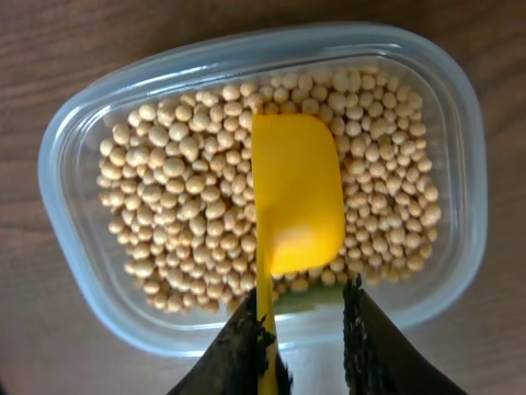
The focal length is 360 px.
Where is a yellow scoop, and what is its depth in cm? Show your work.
Pixel: (293, 148)
Edge pixels: (257, 224), (343, 221)
Span in the image = √((343 - 257)² + (224 - 221)²) = 86 px
Real span ≈ 3.3 cm
Distance = focal length × real span / span in the image = 360 × 3.3 / 86 = 13.8 cm
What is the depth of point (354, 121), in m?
0.143
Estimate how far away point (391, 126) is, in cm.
14.4
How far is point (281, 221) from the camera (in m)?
0.129
